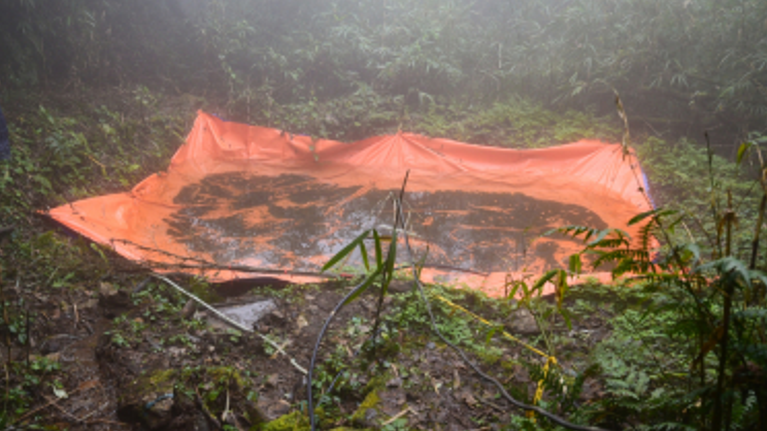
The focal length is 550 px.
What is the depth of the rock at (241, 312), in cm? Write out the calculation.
Edge pixels: (217, 314), (275, 304)
Real span ≈ 26.4 cm
Span in the image = √((275 − 217)² + (314 − 304)²) = 59 px
Depth = focal length × real span ÷ span in the image = 550 × 26.4 ÷ 59 = 246.1 cm
